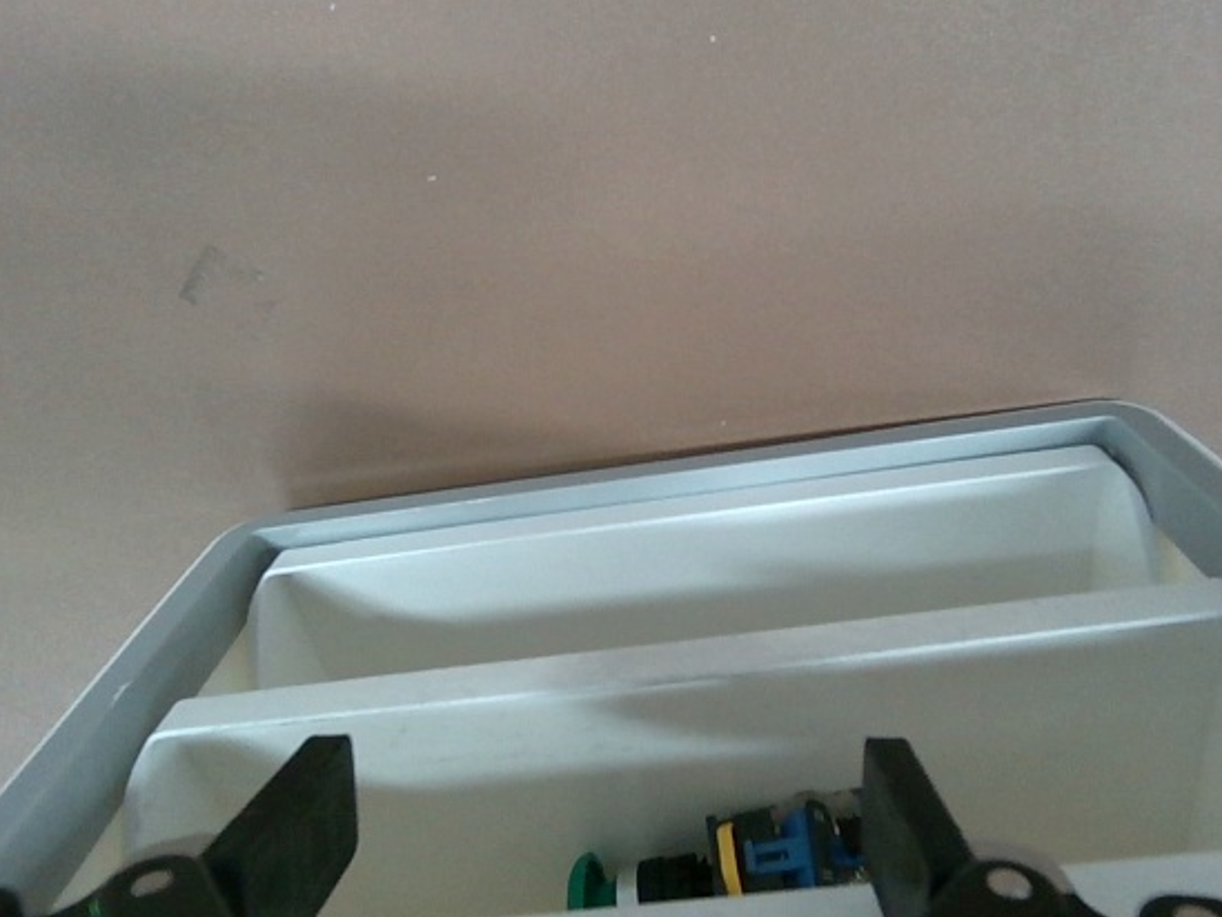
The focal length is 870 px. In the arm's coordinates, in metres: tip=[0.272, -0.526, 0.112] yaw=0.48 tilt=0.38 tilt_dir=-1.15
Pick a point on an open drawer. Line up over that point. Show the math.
Open drawer: at (724, 675)
Where the gripper would land: (609, 787)
Gap right in the image ~ 0.023 m
Gap up in the image ~ 0.001 m
Image right, in the arm's axes = (cos(yaw), sin(yaw)) = (cos(0.48), sin(0.48)) = (0.887, 0.462)
Image up, in the arm's axes = (-sin(yaw), cos(yaw)) = (-0.462, 0.887)
Move = gap right * image right + gap up * image up = 0.023 * (0.887, 0.462) + 0.001 * (-0.462, 0.887) = (0.020, 0.012) m
Target = tip + move = (0.272, -0.526) + (0.020, 0.012) = (0.292, -0.514) m
Length of the move = sqrt(0.020**2 + 0.012**2) = 0.023 m
Lined up before moving (within 0.02 m)? 0.023 >= 0.02, so no
